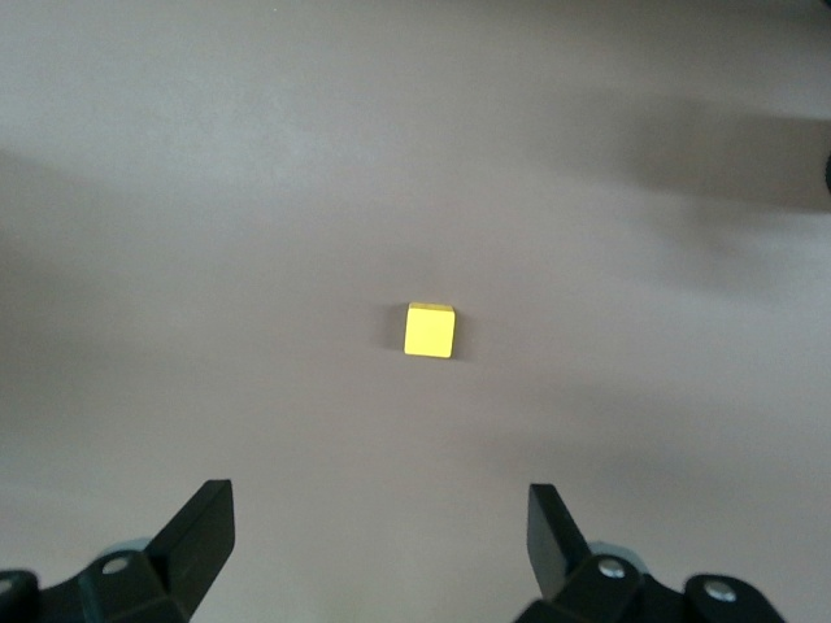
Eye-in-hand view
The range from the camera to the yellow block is 53.7 cm.
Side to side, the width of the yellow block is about 5.0 cm.
